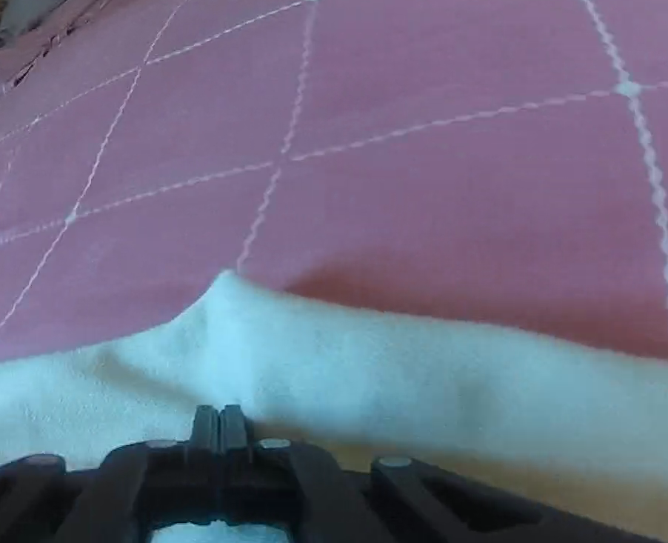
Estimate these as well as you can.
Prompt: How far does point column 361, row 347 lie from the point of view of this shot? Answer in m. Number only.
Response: 0.157

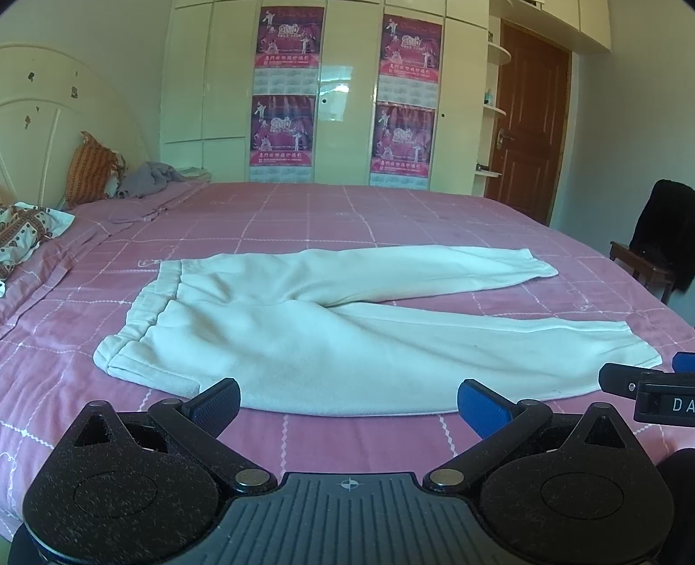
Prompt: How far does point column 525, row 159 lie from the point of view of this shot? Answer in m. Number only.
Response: 2.529

